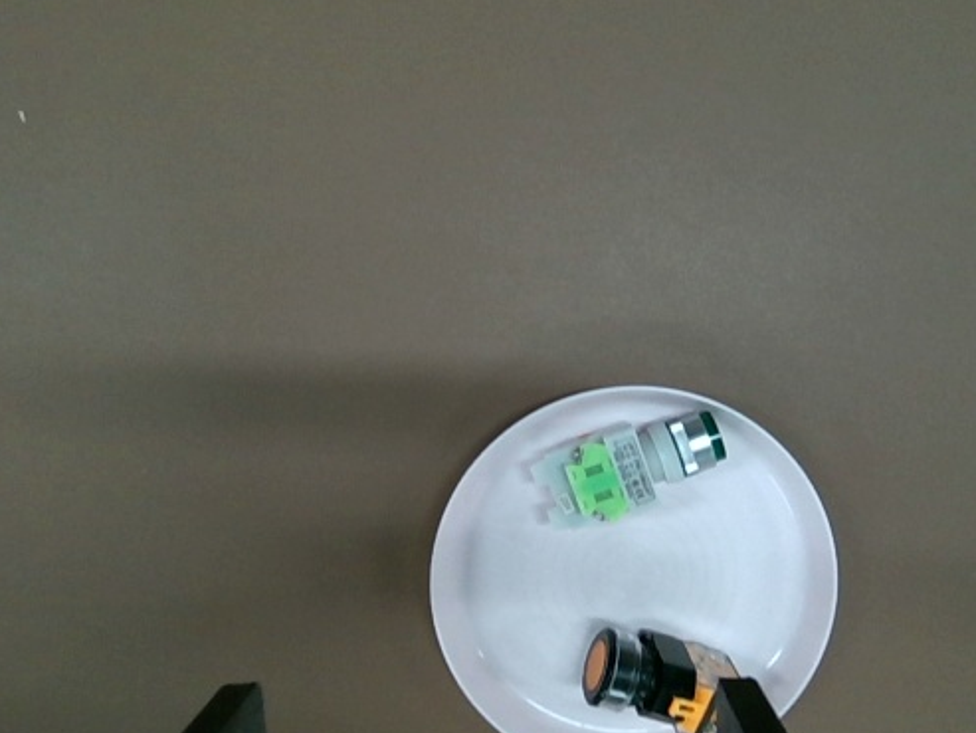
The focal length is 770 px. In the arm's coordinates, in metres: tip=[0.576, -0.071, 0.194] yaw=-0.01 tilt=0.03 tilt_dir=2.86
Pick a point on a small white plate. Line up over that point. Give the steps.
Small white plate: pixel (723, 565)
Spot straight below the gripper: (527, 498)
Error right in the image ≈ 0.091 m
Error up in the image ≈ -0.033 m
Image right, in the arm's axes = (cos(yaw), sin(yaw)) = (cos(-0.01), sin(-0.01)) = (1.000, -0.010)
Image up, in the arm's axes = (-sin(yaw), cos(yaw)) = (0.010, 1.000)
Move = error right × image right + error up × image up = 0.091 × (1.000, -0.010) + (-0.033) × (0.010, 1.000) = (0.091, -0.034) m
New position = tip + move = (0.576, -0.071) + (0.091, -0.034) = (0.667, -0.105) m
Distance to move = √(0.091² + (-0.034)²) = 0.097 m
Already lined up (within 0.02 m)? 0.097 ≥ 0.02, so no
